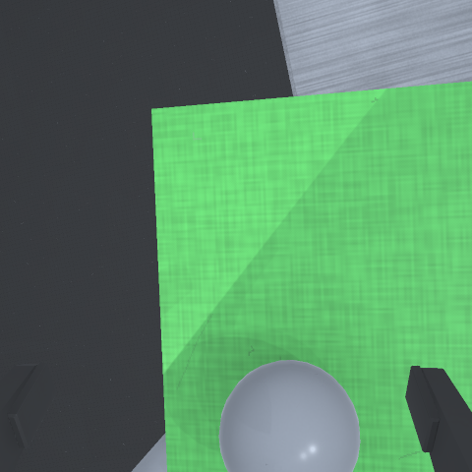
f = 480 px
(1) Need the left-right offset of the ball at pixel (x=289, y=422) wrt the fingertips.
Solution: 16 millimeters to the right
(2) Up or down relative to the camera picture to get the arm pointing at the ball at pixel (x=289, y=422)?
Solution: down
(3) Say how far the tool tip is from pixel (x=332, y=263).
Solution: about 110 millimeters
(4) In this wrist-cam shot, is pixel (x=179, y=206) on the left or the right side of the fingers?
Solution: left
(5) If I want the fingers aimed exactly at pixel (x=360, y=139), how do I shift them without going forward?
Solution: 48 millimeters to the right, 20 millimeters up
